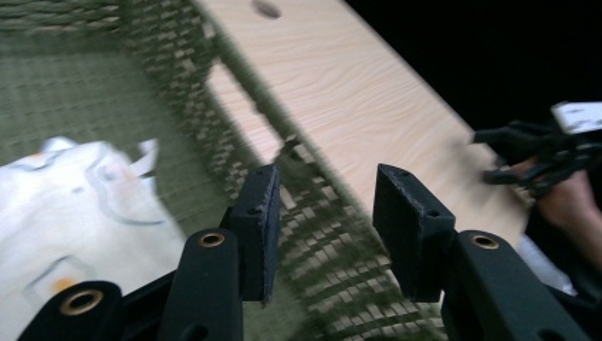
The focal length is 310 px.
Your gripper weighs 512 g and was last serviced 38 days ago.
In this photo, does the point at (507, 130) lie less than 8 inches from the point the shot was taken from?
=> Nope
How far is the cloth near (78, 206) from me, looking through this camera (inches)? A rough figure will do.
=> 7 inches
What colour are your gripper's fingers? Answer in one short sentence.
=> My gripper's fingers are black.
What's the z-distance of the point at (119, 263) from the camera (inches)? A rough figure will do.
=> 7 inches
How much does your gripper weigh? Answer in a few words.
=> 512 g
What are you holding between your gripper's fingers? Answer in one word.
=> Nothing
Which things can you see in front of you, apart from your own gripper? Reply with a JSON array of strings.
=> ["green woven basket", "white cloth", "wooden table", "hand", "black device with a white part"]
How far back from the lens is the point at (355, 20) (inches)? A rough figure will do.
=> 25 inches
